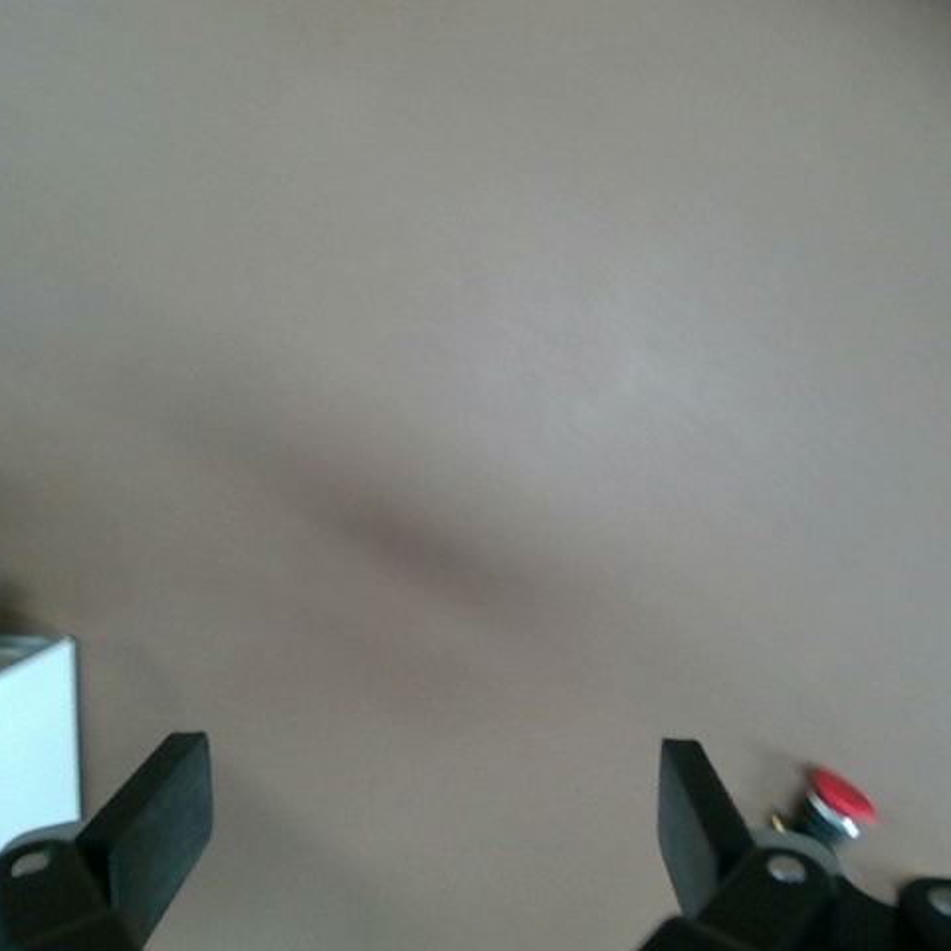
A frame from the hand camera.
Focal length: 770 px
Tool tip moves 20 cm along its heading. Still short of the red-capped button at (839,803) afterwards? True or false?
True.

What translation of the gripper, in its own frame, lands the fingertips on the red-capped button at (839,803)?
8.4 in to the right, then 6.2 in down, then 10.1 in forward.

